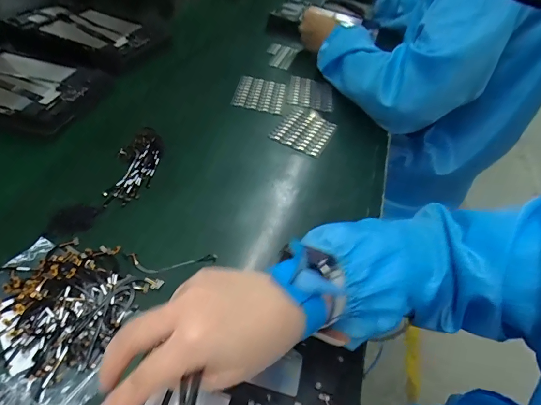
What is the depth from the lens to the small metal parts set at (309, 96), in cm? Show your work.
Edges: (288, 89), (332, 99)
True size parallel to the image plane: about 8.0 cm
Apparent size = sqrt((332 - 288)^2 + (99 - 89)^2) = 45 px
Focal length: about 360 px
Distance from the camera = focal length * true size / apparent size = 360 * 8.0 / 45 = 64.0 cm
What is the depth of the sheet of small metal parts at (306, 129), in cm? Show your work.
Edges: (281, 120), (329, 141)
True size parallel to the image plane: about 8.0 cm
Apparent size = sqrt((329 - 281)^2 + (141 - 120)^2) = 52 px
Distance from the camera = focal length * true size / apparent size = 360 * 8.0 / 52 = 55.4 cm
